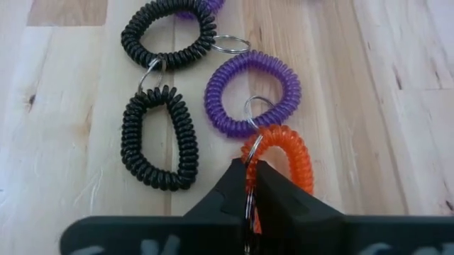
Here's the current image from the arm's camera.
Prompt: How much length does the black spring keychain near (166, 180) have?
Response: 7.1 centimetres.

Prompt: Could you tell me the width of the black spring keychain near (166, 180)?
Response: 3.6 centimetres.

Prompt: From where this photo was taken, how far away is the coil near (145, 16)?
Response: 13.5 centimetres.

